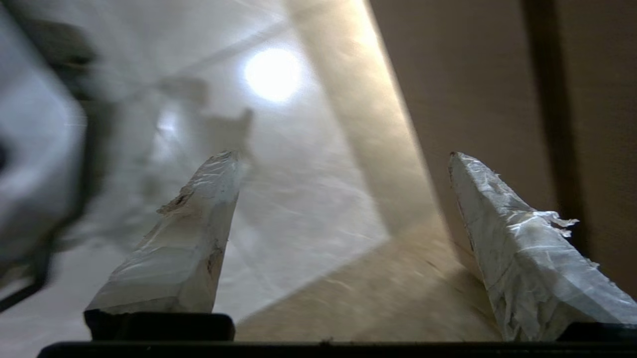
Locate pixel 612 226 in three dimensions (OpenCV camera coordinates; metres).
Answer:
(0.251, 0.039, 0.272)

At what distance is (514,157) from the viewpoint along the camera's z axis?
353mm

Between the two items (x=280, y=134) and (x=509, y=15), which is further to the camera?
(x=280, y=134)

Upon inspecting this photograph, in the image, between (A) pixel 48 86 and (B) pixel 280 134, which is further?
(B) pixel 280 134

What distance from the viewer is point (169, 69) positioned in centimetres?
62.1

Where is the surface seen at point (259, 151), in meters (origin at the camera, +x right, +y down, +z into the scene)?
(-0.130, -0.062, 0.697)

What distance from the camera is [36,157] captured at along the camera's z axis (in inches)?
15.64

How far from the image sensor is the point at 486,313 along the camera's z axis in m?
0.566

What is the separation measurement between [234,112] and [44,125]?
1.076 feet

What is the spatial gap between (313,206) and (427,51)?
44.4 centimetres

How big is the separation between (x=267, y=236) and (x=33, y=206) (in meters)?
0.431

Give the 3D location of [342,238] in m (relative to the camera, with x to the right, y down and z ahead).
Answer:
(0.057, 0.141, 0.791)

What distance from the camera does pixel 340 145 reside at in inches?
28.74

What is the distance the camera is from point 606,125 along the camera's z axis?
232mm

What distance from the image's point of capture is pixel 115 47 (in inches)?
23.33

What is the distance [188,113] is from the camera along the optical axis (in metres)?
0.648

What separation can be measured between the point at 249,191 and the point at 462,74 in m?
0.496

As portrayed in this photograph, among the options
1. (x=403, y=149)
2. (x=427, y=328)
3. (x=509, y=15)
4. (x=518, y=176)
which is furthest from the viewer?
(x=403, y=149)

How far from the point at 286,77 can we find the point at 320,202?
287 millimetres

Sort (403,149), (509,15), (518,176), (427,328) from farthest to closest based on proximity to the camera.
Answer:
1. (403,149)
2. (427,328)
3. (518,176)
4. (509,15)

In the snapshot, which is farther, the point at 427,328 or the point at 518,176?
the point at 427,328

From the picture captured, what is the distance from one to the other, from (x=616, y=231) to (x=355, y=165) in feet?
1.685

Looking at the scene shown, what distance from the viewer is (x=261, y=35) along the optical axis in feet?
2.093
